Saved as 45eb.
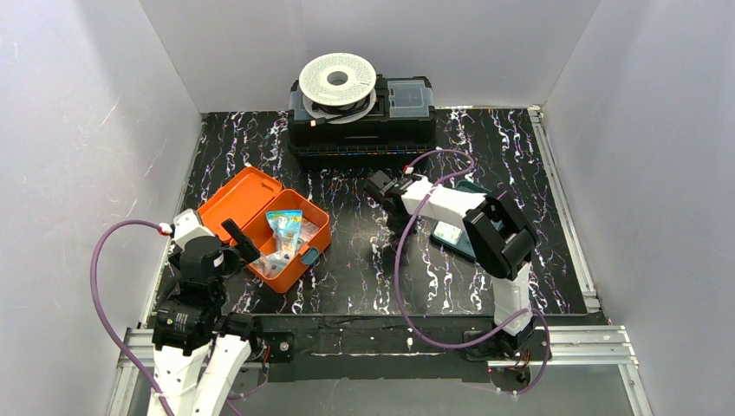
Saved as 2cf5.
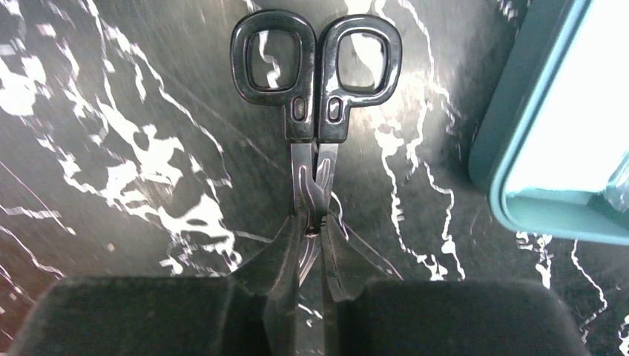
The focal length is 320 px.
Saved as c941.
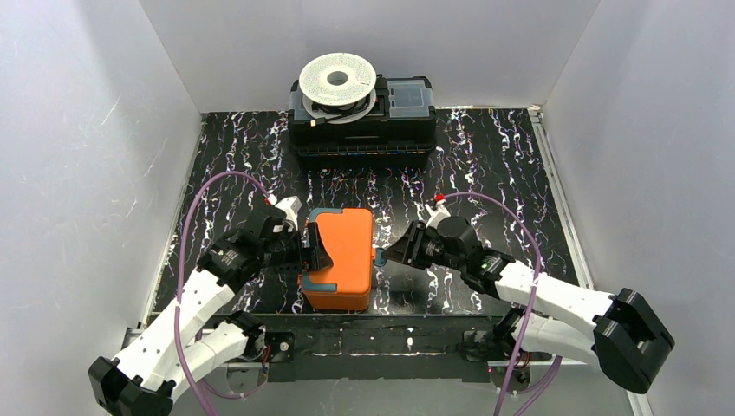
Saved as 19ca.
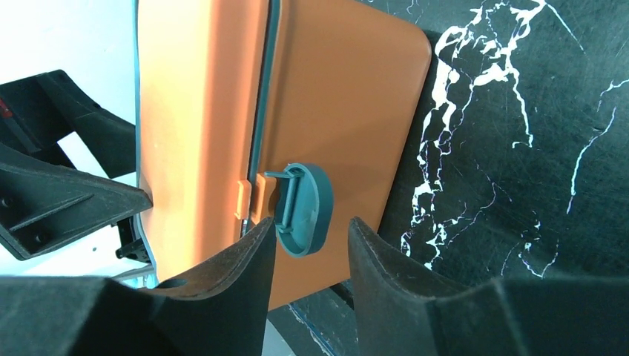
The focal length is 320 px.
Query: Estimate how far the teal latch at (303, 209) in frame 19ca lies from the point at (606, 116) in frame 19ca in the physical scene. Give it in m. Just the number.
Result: 0.151
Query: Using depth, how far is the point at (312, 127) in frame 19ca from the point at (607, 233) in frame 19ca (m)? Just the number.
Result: 0.153
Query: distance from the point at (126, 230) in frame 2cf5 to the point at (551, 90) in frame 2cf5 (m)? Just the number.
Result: 0.178
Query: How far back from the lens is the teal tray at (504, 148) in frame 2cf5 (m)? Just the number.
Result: 0.116
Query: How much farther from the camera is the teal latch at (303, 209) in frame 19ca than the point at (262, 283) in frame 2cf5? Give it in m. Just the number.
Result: 0.090
